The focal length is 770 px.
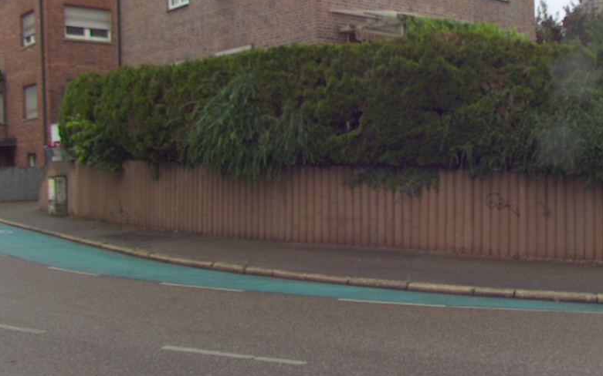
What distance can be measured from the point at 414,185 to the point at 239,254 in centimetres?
355

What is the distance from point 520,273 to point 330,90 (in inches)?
202

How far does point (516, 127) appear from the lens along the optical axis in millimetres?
14152

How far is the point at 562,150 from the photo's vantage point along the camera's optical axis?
13366 mm

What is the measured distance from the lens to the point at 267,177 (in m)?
16.4

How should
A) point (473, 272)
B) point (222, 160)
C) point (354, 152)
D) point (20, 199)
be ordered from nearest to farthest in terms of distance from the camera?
point (473, 272)
point (354, 152)
point (222, 160)
point (20, 199)

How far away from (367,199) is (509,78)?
3673mm

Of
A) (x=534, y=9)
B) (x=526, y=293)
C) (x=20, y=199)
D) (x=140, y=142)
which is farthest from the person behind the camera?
(x=20, y=199)

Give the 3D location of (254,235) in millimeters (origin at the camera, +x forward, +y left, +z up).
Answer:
(16754, 960, -971)

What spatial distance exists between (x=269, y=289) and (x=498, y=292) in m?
3.34

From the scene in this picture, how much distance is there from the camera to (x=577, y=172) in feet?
44.6

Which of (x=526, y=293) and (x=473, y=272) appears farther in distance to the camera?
(x=473, y=272)

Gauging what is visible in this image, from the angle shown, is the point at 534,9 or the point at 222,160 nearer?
the point at 222,160

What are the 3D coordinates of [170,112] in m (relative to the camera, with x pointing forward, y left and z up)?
(17.48, 2.81, 1.62)

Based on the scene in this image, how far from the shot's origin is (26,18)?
109 ft

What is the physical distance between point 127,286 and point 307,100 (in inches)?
209

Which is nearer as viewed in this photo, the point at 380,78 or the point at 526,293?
the point at 526,293

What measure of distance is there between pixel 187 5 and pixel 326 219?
10040 mm

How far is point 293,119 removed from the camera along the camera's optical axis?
15.4 m

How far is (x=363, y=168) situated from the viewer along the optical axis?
15.2 metres

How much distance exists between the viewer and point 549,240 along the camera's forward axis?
1390cm

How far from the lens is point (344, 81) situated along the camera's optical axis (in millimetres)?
14958

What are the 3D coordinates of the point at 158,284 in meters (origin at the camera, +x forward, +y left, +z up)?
(12.13, 2.09, -1.42)
